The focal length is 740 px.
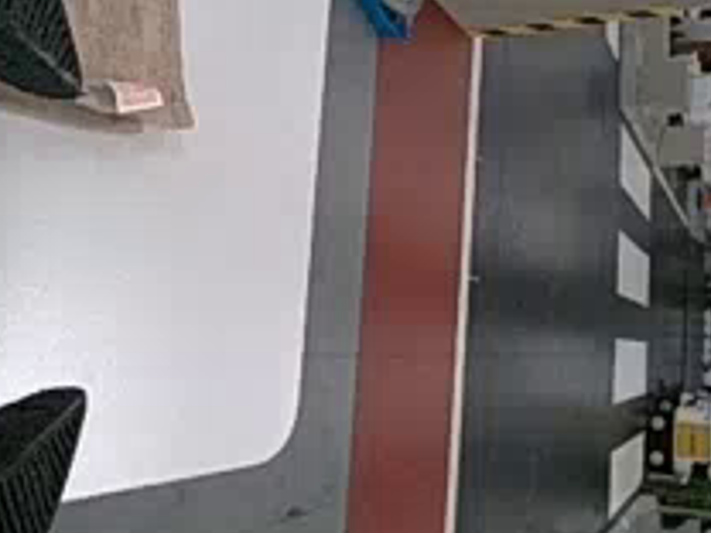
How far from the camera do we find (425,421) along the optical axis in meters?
2.811

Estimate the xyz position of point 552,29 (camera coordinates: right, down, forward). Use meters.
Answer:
(0.778, -0.942, 2.898)

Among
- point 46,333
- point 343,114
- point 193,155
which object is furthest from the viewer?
point 343,114

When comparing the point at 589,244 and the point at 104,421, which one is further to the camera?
the point at 589,244

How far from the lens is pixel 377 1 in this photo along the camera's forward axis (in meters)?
2.200

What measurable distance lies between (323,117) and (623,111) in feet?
17.020

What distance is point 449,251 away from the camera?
2.982 metres

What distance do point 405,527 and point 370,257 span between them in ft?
3.330

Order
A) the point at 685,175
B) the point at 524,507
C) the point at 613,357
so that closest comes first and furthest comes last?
the point at 524,507
the point at 613,357
the point at 685,175

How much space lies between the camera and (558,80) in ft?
14.865

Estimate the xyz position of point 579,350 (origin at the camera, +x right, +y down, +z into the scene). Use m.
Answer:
(1.543, 0.576, 5.132)

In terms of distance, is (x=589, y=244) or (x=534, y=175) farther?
(x=589, y=244)

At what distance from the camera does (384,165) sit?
8.097 ft

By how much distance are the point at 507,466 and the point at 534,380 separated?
594 millimetres

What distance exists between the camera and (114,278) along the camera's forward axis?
0.362 m

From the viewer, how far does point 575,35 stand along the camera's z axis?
4.970 metres

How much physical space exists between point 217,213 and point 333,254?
1749mm

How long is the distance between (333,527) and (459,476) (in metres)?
1.042

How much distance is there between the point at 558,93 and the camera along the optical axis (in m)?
4.534

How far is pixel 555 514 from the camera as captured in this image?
4593 mm

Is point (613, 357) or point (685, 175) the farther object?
point (685, 175)

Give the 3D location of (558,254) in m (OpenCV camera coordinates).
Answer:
(1.256, -0.076, 4.581)

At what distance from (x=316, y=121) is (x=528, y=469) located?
382.3 centimetres
